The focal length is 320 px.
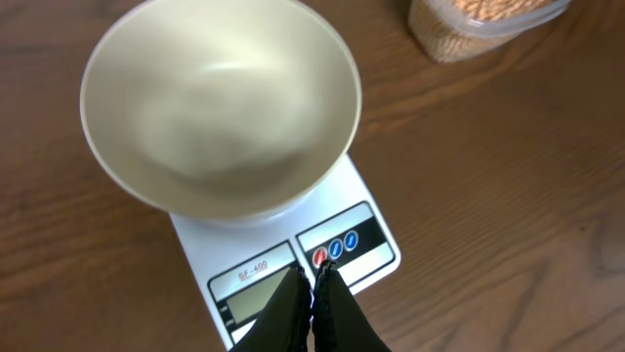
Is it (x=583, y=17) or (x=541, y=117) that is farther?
(x=583, y=17)

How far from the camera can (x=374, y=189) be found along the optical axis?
29.6 cm

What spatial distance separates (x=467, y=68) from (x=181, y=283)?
14.41 inches

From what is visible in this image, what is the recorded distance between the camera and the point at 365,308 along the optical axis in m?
0.259

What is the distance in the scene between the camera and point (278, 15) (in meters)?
0.230

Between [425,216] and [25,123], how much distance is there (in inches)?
14.33

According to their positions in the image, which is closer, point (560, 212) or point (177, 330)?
point (177, 330)

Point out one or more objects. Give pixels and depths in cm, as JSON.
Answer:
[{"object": "scale", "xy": [376, 248], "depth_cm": 25.9}]

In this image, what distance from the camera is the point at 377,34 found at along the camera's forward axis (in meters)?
0.361

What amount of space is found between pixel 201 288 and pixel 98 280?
0.084 metres

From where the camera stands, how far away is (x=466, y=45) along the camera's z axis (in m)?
0.322

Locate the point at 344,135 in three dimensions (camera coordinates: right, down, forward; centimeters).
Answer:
(1.8, -2.6, 20.0)

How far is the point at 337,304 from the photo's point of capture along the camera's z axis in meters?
0.071

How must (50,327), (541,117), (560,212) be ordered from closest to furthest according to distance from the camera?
1. (50,327)
2. (560,212)
3. (541,117)

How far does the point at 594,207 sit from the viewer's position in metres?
0.320

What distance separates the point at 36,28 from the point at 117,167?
0.249 metres

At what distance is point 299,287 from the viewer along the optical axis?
8.0 centimetres

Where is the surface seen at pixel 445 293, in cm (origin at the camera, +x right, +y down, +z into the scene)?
(11.2, 10.1, 27.1)
